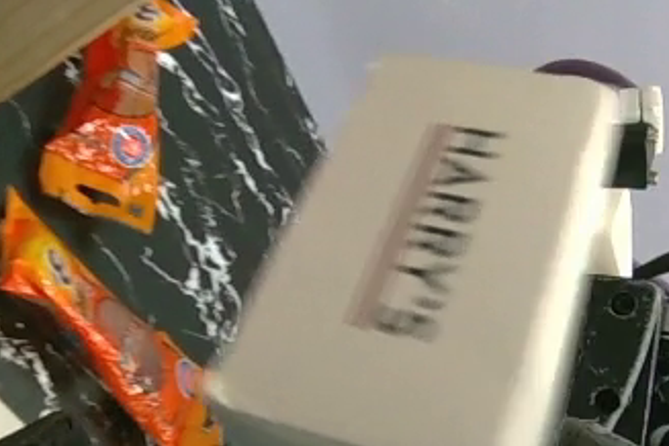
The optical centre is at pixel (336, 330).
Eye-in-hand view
Tell me where the orange pouch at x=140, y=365 is, measured from the fingertips: x, y, z in millimetres, camera axes x right, y up, z forward. (-109, 0, 302)
